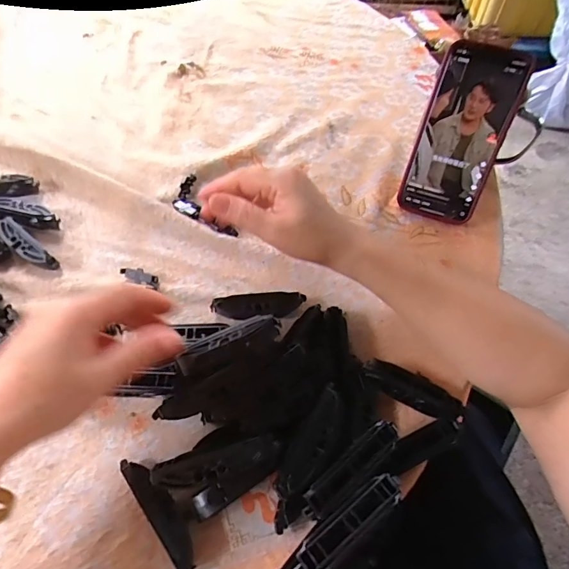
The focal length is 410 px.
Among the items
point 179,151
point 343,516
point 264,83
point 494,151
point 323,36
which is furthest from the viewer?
point 323,36

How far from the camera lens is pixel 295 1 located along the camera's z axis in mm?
641

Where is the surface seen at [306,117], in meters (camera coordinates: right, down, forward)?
(0.027, -0.201, 0.492)

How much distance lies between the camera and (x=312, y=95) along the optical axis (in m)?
0.515

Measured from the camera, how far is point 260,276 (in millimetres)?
384

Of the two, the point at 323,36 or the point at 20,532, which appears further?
the point at 323,36

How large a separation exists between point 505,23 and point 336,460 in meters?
1.375

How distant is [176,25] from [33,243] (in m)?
0.415

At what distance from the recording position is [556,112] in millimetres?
1021

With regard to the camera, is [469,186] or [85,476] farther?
[469,186]

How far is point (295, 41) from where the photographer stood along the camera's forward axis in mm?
575

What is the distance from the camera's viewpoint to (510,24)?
1.158 metres

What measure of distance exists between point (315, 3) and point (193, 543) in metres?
0.702

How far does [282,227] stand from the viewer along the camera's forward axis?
300 millimetres

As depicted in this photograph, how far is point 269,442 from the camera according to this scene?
0.912ft

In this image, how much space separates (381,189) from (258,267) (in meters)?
0.157

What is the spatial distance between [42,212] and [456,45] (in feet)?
1.330

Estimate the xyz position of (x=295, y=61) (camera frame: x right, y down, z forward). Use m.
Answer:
(0.016, -0.303, 0.554)

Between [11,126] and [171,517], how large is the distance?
1.480ft

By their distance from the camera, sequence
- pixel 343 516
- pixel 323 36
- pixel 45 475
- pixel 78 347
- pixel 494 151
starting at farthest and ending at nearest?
1. pixel 323 36
2. pixel 494 151
3. pixel 45 475
4. pixel 343 516
5. pixel 78 347

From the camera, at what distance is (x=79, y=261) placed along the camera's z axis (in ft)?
1.246

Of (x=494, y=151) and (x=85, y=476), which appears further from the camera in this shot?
(x=494, y=151)

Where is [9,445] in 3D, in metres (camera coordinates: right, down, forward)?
(-0.130, 0.076, 0.194)
